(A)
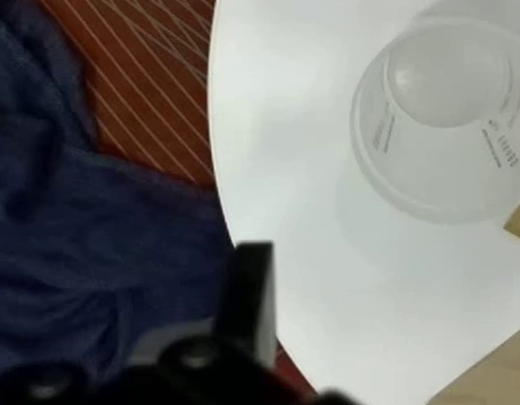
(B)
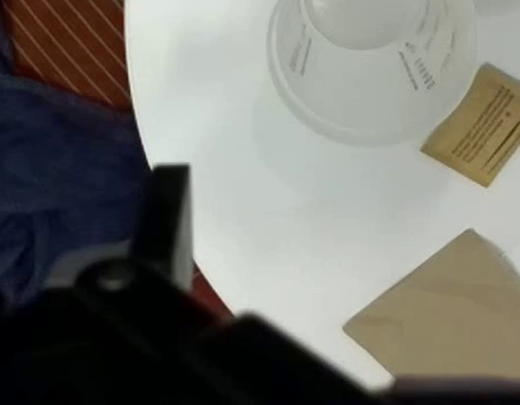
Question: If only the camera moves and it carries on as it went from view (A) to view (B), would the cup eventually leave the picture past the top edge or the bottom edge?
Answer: the top edge

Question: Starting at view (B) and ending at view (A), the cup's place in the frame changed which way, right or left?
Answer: right

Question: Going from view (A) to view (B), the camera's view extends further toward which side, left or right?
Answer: right

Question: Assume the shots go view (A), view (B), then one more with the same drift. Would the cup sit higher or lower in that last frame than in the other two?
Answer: higher

